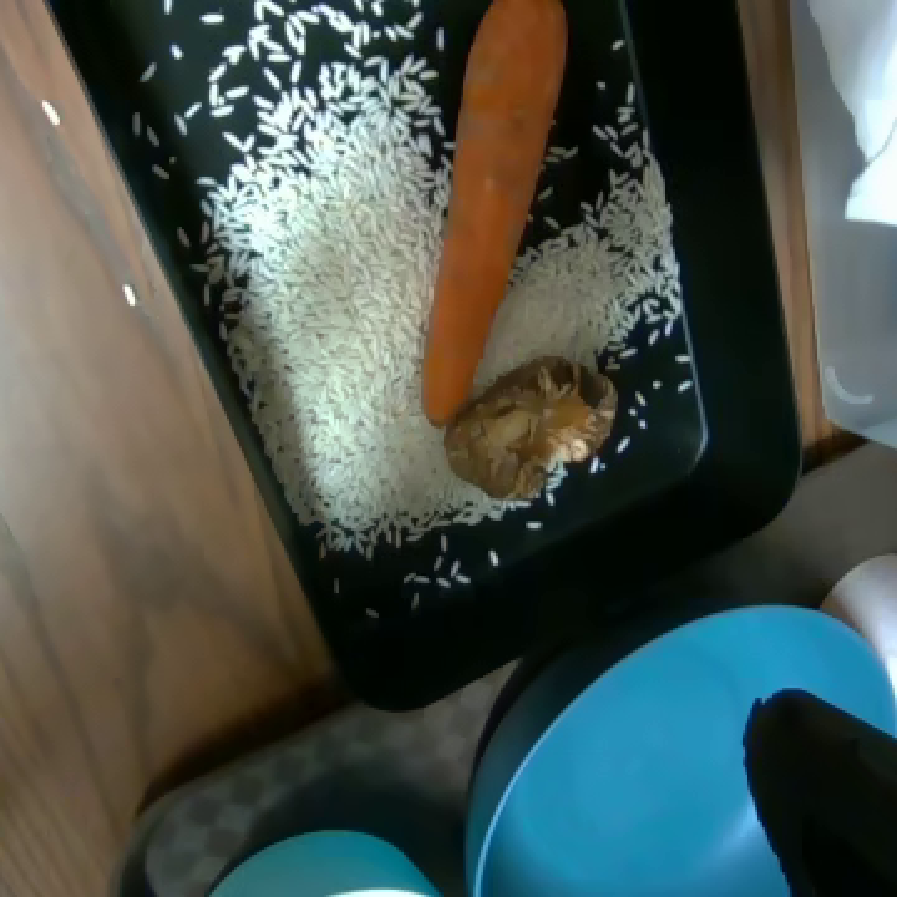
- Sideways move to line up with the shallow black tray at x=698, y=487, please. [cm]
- Right: 13.4 centimeters.
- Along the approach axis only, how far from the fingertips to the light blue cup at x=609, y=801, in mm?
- About 193 millimeters.
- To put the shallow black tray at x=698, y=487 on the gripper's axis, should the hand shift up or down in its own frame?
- Down.
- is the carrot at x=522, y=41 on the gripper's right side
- Yes.
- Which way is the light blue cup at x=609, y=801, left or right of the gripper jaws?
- Right.
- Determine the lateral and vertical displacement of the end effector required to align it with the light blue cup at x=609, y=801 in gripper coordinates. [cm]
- Right: 11.1 centimeters and down: 23.8 centimeters.
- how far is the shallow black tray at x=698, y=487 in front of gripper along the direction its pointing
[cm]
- About 21.8 centimeters.
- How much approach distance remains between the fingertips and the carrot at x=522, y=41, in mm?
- About 192 millimeters.
